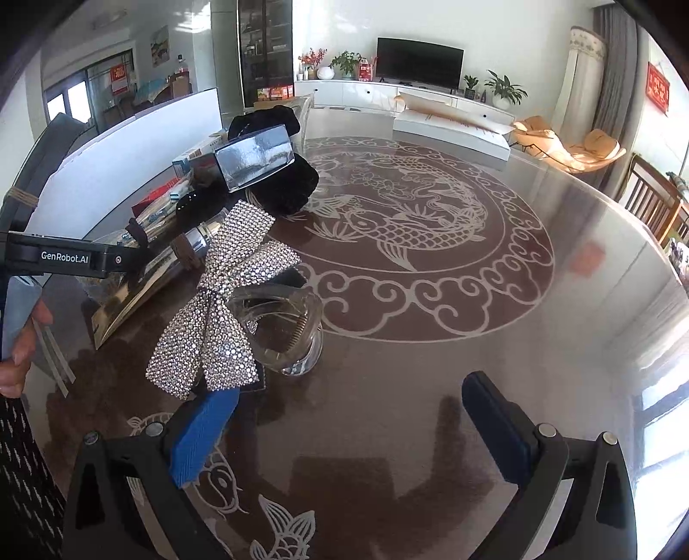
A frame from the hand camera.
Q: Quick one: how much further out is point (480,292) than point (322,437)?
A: My estimate is 0.056 m.
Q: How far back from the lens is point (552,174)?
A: The depth is 0.358 m.
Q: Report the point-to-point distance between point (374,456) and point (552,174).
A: Around 0.549 m.
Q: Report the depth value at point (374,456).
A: 0.100 m or so.
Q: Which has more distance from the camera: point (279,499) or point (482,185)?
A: Point (482,185) sits farther back.
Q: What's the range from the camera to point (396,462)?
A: It's about 0.098 m away.
